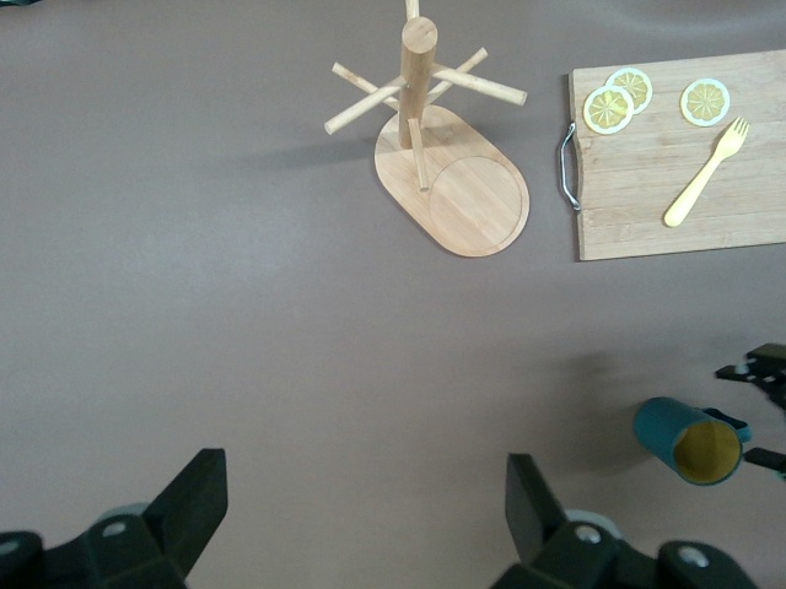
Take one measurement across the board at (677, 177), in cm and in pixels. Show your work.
True size ≈ 23.9 cm
Edge pixels: (667, 62), (685, 252)
Size in pixels = √((685 − 667)² + (252 − 62)²) = 191 px
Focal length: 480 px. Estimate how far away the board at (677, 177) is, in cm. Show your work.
Distance from the camera = focal length × true size / size in pixels = 480 × 23.9 / 191 = 60.1 cm
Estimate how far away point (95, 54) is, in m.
0.599
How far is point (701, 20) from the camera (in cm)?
58.8
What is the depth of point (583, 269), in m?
0.624
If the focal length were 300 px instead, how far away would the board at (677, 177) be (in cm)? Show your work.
Distance from the camera = focal length × true size / size in pixels = 300 × 23.9 / 191 = 37.5 cm
